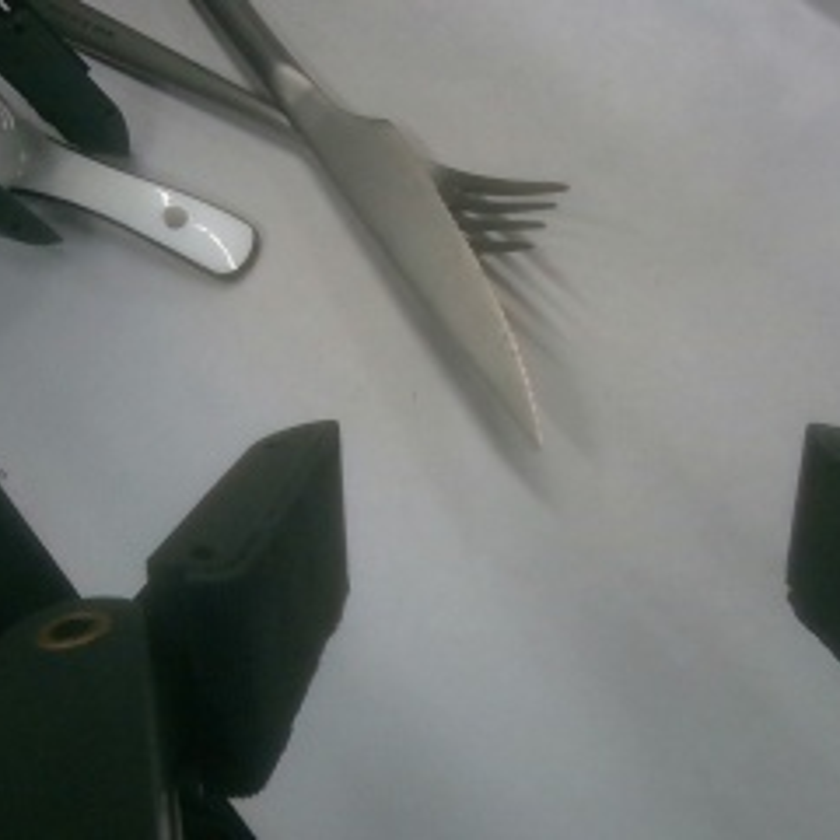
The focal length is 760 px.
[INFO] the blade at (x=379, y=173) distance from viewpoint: 0.19 meters
